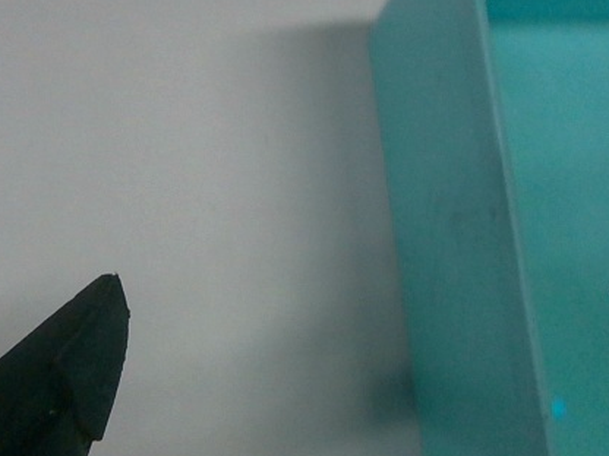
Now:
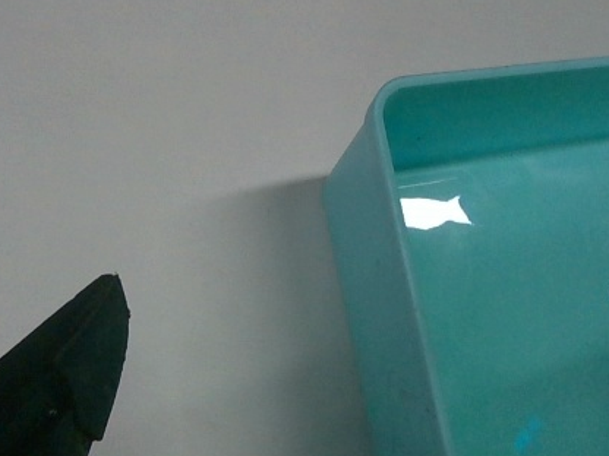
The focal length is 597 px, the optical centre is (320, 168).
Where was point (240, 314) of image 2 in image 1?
[237, 256]
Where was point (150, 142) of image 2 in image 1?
[134, 63]
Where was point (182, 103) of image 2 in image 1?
[171, 19]
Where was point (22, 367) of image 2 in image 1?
on the gripper
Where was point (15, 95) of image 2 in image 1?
out of view
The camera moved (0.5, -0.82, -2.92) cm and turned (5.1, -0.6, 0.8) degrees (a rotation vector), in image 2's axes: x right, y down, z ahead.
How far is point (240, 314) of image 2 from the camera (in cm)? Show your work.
Match in image 1: (237, 256)
Lens distortion: small
Corrected for the turn = (237, 256) rotated by (-5.1, 0.6, -0.8) degrees = (244, 312)
Disparity in x = 244 − 240 = 4 px, too small to triangulate
Depth ≈ 26.6 cm
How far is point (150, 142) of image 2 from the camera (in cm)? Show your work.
Match in image 1: (134, 63)
Lens distortion: small
Corrected for the turn = (134, 63) rotated by (-5.1, 0.6, -0.8) degrees = (142, 120)
Disparity in y = 120 − 142 = -22 px
Pixels from centre = 120 − 168 = -48 px
Depth = (focal length × move down − pixels from centre × move ahead) ÷ disparity = (597 × (-0.82) − (-48) × (-2.92)) ÷ (-22) = (-489.54 − 140.16) ÷ (-22) = -629.7 ÷ (-22) = 28.6 cm
